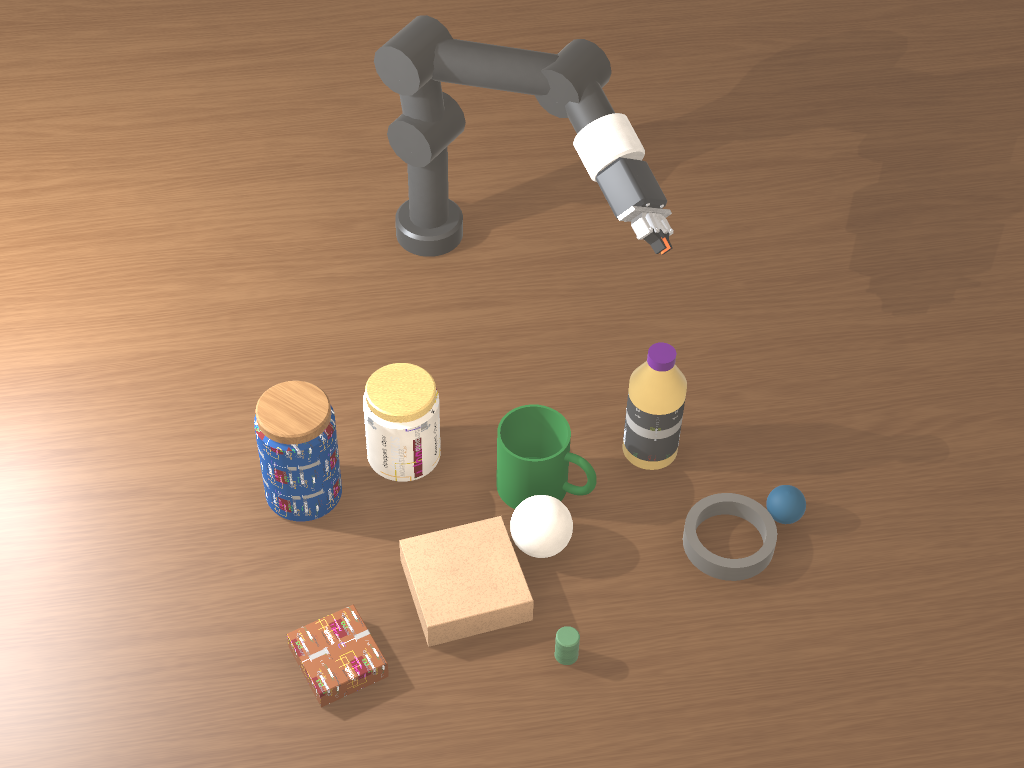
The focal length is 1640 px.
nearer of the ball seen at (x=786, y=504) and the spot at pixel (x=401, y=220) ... the ball seen at (x=786, y=504)
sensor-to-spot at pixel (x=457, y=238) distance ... 2.1 meters
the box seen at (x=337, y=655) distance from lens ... 1.6 meters
